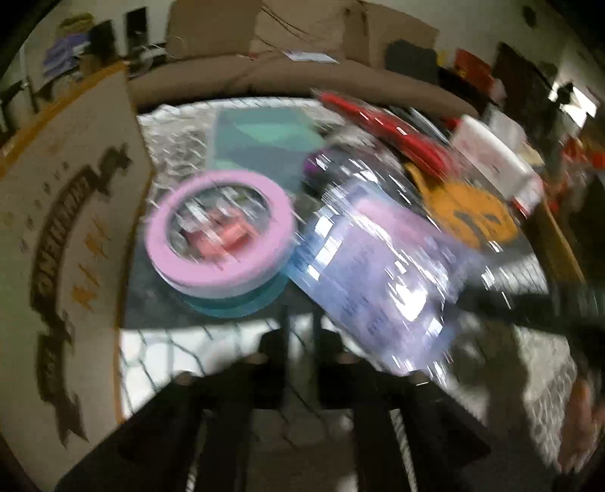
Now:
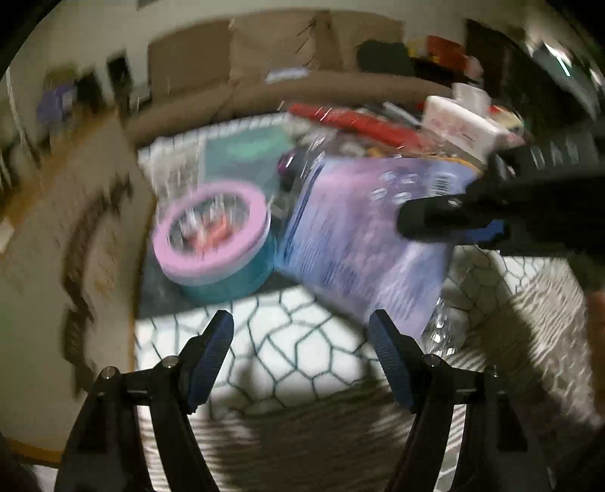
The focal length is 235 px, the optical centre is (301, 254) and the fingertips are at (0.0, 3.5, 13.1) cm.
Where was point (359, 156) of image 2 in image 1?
[398, 174]
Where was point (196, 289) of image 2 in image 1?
[196, 301]
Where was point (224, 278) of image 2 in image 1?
[235, 295]
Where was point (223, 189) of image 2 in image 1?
[238, 179]
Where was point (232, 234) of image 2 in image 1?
[248, 240]
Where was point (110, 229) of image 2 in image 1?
[96, 214]
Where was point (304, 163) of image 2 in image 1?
[340, 166]
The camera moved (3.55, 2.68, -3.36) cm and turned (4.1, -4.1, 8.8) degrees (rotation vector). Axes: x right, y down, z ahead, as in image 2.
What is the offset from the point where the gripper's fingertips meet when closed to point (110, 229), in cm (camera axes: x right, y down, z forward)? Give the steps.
In image 1: (96, 214)
Lens distortion: too large to triangulate
Estimated depth ≈ 17.1 cm
Right of the camera ≈ -18.5 cm
Down from the camera ≈ -2.4 cm
From the fingertips = (right, down, depth) - fingertips = (-18.5, -2.4, 17.1) - (0.0, 3.5, 13.1) = (-18.5, -5.9, 4.0) cm
Is that point where the fingertips would close? no
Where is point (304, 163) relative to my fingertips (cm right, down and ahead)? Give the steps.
In image 1: (340, 166)
Lens distortion: small
Without the rotation = (340, 166) rotated by (-4.1, 4.1, -8.8) degrees = (344, 178)
Parallax in x = 344 - 304 = 40 px
Pixels from centre = 344 - 301 = 43 px
Depth = (focal length × move right - pixels from centre × move ahead) / parallax = (235 × 3.55 - 43 × (-3.36)) / 40 = (834.25 - (-144.48)) / 40 = 978.73 / 40 = 24.5 cm
Right of the camera ≈ 0.4 cm
Down from the camera ≈ -9.9 cm
From the fingertips = (right, down, depth) - fingertips = (0.4, -9.9, 24.5) - (0.0, 3.5, 13.1) = (0.4, -13.4, 11.4) cm
Is that point where the fingertips would close? no
